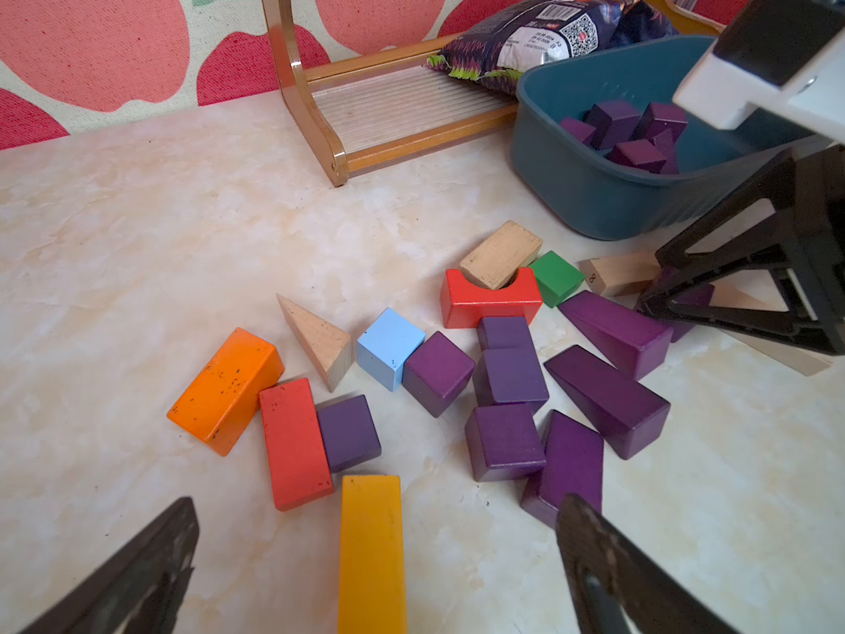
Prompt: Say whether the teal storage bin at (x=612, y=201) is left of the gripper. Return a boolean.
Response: false

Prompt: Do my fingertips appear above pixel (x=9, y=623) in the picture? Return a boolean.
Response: true

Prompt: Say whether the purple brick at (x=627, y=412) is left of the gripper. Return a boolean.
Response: false

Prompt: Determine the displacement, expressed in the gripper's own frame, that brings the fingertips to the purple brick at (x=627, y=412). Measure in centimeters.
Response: 13.8 to the right; 4.6 down; 8.6 forward

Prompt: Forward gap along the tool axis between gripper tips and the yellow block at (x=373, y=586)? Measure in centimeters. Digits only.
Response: 2.4

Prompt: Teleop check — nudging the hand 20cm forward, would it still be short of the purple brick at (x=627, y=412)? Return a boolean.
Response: false

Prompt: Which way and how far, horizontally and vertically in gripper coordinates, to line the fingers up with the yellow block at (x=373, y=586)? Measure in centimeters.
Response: 0.1 to the right; 8.2 down

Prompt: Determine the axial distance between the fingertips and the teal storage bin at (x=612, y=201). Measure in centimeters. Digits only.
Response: 19.5

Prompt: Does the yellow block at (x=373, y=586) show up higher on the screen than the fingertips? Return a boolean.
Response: false

